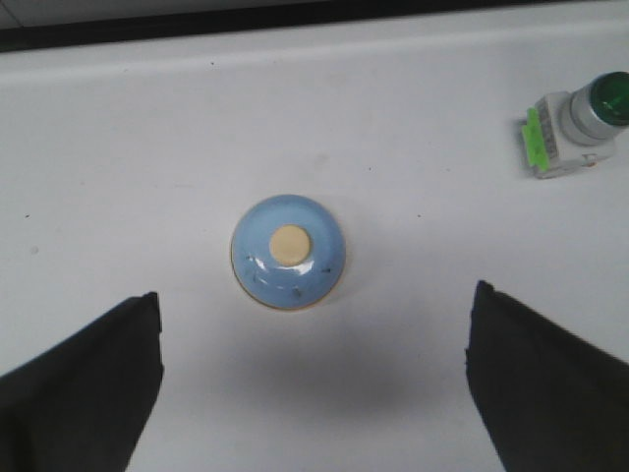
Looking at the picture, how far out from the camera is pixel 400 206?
286mm

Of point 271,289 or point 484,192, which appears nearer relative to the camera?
point 271,289

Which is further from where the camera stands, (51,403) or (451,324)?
(451,324)

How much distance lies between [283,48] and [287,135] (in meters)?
0.056

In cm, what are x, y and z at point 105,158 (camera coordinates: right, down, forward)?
(-12.0, -3.2, 27.7)

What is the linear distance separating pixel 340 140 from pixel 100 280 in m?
0.157

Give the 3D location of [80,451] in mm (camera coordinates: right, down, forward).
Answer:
(-36, 37, 75)

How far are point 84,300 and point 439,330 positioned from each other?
0.642 feet

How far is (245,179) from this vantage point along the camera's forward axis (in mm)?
282

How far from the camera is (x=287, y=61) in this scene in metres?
0.299

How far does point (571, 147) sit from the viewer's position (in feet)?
0.814

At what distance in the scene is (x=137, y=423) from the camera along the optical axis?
0.096 meters

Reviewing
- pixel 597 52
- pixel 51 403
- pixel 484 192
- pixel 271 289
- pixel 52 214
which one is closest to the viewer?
pixel 51 403

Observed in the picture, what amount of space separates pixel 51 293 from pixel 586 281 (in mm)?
300

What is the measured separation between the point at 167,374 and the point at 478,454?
0.171 metres

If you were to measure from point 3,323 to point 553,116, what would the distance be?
30.7 centimetres

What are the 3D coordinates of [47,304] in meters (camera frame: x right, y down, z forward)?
(-0.142, 0.048, 0.259)

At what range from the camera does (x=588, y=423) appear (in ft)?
0.231

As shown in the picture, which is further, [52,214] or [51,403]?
[52,214]

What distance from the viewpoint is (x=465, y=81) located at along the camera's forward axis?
30.4 centimetres

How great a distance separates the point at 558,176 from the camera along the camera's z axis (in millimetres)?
292

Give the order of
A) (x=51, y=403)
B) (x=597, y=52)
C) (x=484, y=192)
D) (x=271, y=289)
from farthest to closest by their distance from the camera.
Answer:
(x=597, y=52) > (x=484, y=192) > (x=271, y=289) > (x=51, y=403)

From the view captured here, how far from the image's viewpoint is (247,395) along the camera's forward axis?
0.845 feet
